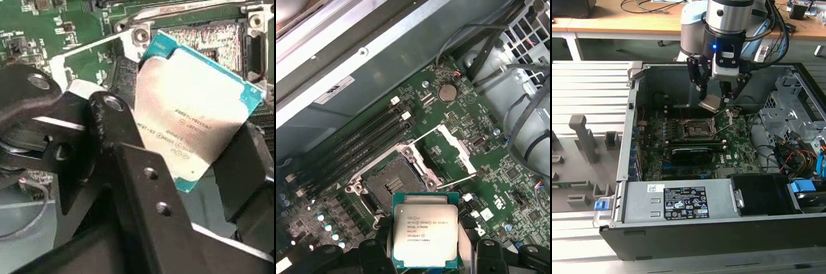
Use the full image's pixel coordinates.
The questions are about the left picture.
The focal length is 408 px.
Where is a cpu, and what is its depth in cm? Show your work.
Location: (195, 109)
Edges: (137, 70), (227, 144)
Size in the image = √((227 − 137)² + (144 − 70)²) = 117 px
Real size ≈ 4.3 cm
Distance = focal length × real size ÷ size in the image = 408 × 4.3 ÷ 117 = 15.0 cm
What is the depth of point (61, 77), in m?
0.217
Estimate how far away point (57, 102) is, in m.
0.105
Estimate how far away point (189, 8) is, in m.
0.247
